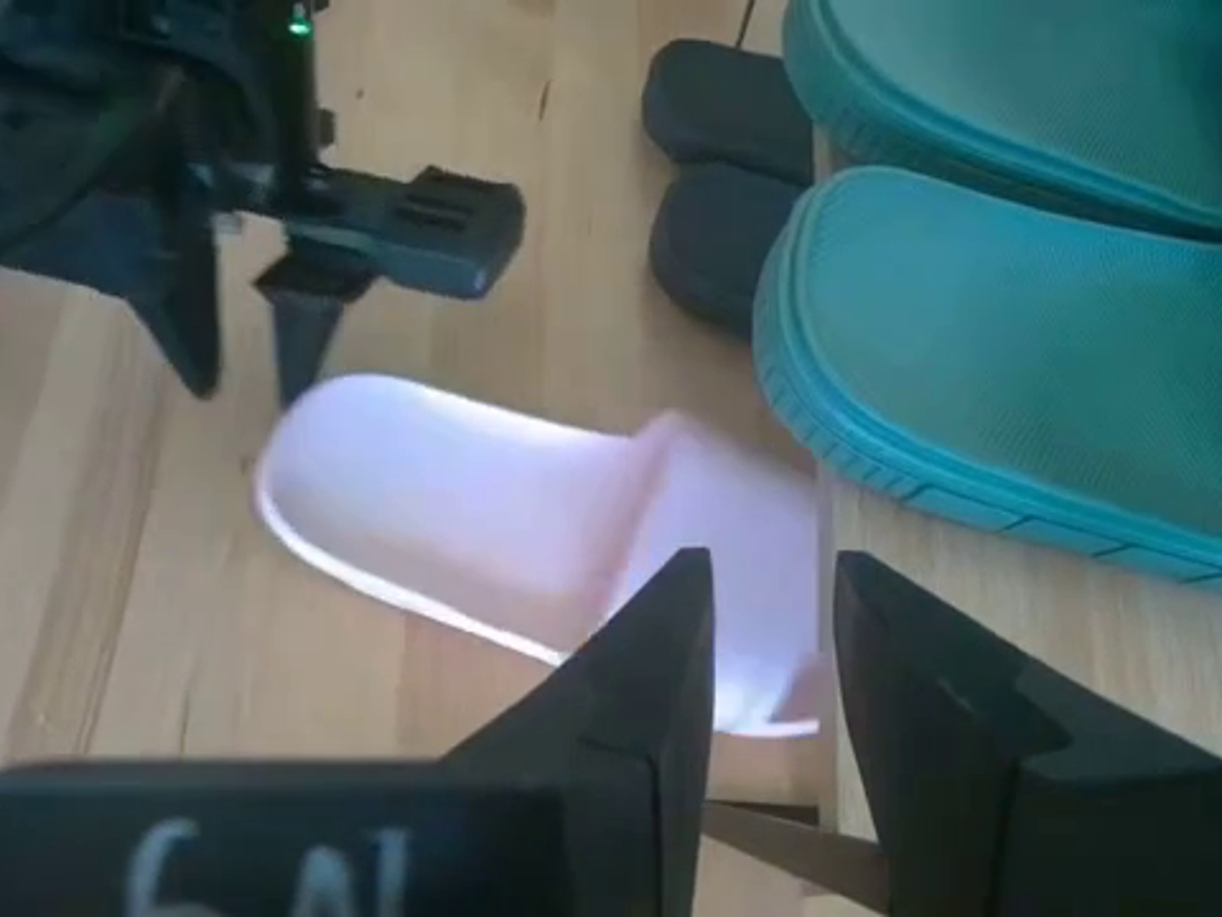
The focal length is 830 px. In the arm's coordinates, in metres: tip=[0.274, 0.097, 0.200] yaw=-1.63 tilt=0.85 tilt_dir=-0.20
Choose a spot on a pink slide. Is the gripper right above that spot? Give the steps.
Pink slide: at (492, 518)
Going straight down, the gripper lands at: (639, 780)
Error right in the image ≈ -0.063 m
Error up in the image ≈ 0.095 m
Image right, in the arm's axes = (cos(yaw), sin(yaw)) = (cos(-1.63), sin(-1.63)) = (-0.059, -0.998)
Image up, in the arm's axes = (-sin(yaw), cos(yaw)) = (0.998, -0.059)
Move = error right × image right + error up × image up = -0.063 × (-0.059, -0.998) + 0.095 × (0.998, -0.059) = (0.099, 0.057) m
Target = tip + move = (0.274, 0.097) + (0.099, 0.057) = (0.373, 0.154) m
Length of the move = √(0.099² + 0.057²) = 0.114 m
Lined up (within 0.02 m)? 0.114 ≥ 0.02, so no
